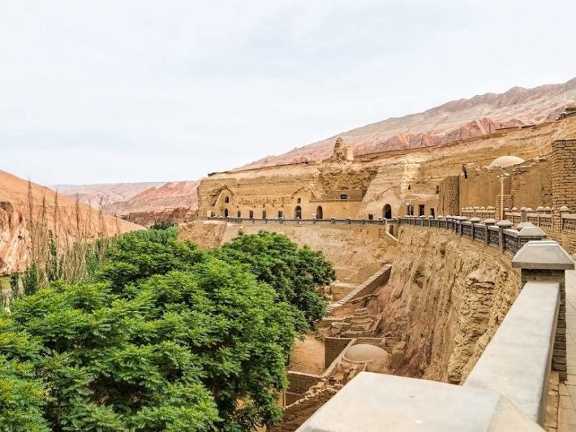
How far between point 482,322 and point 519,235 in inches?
115

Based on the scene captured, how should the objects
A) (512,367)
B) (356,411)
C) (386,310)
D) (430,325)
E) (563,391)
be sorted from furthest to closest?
(386,310) → (430,325) → (563,391) → (512,367) → (356,411)

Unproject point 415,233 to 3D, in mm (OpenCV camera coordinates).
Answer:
(7029, 976, 22641)

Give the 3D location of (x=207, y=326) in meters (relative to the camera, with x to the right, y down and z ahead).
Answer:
(-1.78, 2.43, 8.99)

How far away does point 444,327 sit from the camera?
1312cm

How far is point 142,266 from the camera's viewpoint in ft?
44.7

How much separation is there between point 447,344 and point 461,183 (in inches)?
612

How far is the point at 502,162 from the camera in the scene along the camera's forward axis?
23.6 meters

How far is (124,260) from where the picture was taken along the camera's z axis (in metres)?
13.9

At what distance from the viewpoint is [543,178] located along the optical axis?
16969 millimetres

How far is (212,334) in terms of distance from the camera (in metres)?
9.12

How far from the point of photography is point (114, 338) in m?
7.56

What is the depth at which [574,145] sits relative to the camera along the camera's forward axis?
12.9 metres

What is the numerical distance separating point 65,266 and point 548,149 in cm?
2913

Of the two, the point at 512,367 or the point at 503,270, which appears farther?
the point at 503,270

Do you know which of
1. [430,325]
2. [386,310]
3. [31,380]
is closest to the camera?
[31,380]

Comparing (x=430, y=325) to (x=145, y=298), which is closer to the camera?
(x=145, y=298)

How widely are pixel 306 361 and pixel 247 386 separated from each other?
10.8m

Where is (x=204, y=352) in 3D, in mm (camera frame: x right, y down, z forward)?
(-1833, 3008, 9023)

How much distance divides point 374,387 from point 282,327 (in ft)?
32.8

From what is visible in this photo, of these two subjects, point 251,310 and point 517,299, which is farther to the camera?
point 251,310

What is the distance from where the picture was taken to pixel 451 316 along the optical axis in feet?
40.3

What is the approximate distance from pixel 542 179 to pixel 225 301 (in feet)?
47.3
